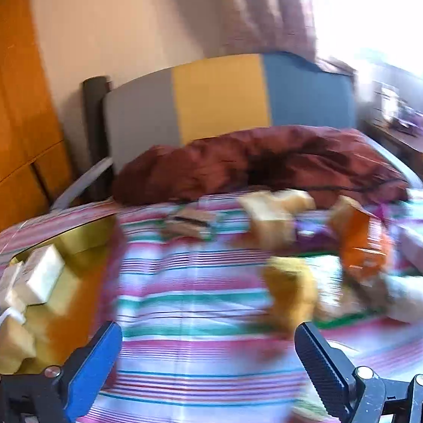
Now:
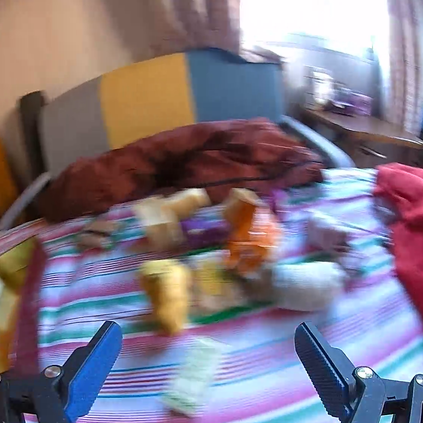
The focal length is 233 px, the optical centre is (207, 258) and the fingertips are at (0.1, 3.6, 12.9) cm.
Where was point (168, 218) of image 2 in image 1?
[283, 216]
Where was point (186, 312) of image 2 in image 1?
[311, 315]
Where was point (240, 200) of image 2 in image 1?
[352, 208]
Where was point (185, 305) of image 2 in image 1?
[312, 307]
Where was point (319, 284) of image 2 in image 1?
out of view
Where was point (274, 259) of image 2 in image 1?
[387, 270]
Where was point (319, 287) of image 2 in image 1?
out of view
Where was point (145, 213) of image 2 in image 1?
[255, 207]
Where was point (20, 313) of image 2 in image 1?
[96, 298]
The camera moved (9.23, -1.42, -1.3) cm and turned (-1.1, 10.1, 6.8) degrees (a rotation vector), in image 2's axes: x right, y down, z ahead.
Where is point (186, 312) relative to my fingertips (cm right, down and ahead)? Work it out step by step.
Match in image 1: (311, 315)
Lens distortion: too large to triangulate
Estimated depth ≈ 24.7 cm
Right of the camera ≈ -2.3 cm
Down from the camera ≈ 5.9 cm
From the fingertips = (right, down, depth) - fingertips = (-2.3, 5.9, 24.7) - (0.1, 3.6, 12.9) = (-2.4, 2.3, 11.8) cm
Between the fingers? no
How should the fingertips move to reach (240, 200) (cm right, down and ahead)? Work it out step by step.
Match in image 1: (352, 208)
Lens distortion: too large to triangulate
Estimated depth ≈ 30.4 cm
Right of the camera = (x - centre x) · depth / focal length = (240 - 207) · 30.4 / 233 = 4.3 cm
Down from the camera = (y - centre y) · depth / focal length = (200 - 258) · 30.4 / 233 = -7.6 cm
From the fingertips = (right, down, depth) - fingertips = (4.3, -7.6, 30.4) - (0.1, 3.6, 12.9) = (4.2, -11.2, 17.5) cm
Between the fingers? no
